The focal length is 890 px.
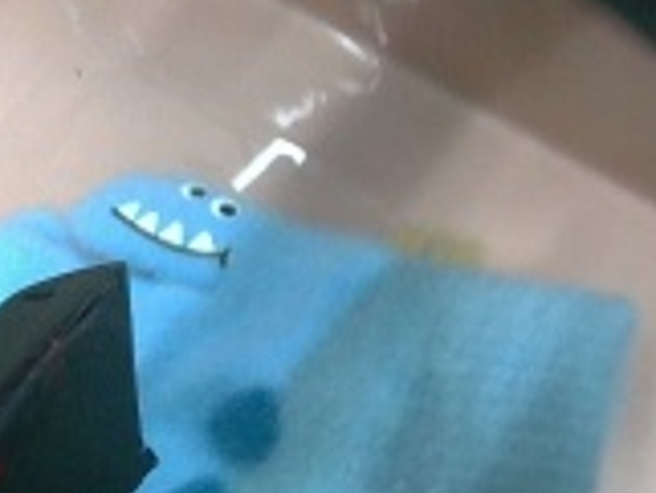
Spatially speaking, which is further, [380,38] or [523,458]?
[380,38]

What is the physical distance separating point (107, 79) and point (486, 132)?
3.43 inches

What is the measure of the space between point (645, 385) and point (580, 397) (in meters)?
0.04

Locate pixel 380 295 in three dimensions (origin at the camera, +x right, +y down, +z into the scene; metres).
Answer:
(0.009, 0.008, 0.151)

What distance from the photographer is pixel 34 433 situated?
3.01 inches

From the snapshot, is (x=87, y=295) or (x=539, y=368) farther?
(x=539, y=368)

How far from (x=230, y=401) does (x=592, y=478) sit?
0.197ft

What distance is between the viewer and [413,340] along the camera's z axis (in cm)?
14.5

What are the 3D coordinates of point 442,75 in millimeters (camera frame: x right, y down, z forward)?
(25, -37, 191)

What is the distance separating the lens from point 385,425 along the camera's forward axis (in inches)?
5.56

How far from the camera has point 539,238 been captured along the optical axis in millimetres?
183

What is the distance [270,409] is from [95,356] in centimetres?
6.2

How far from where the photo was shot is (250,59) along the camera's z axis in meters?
0.21

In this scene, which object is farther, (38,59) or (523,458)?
(38,59)

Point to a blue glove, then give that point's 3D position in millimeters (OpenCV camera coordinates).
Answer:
(336, 417), at (2, 28, 144)

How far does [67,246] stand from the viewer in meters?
0.17

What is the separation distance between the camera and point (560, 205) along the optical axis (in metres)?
0.18

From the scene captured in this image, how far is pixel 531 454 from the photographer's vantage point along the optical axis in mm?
132
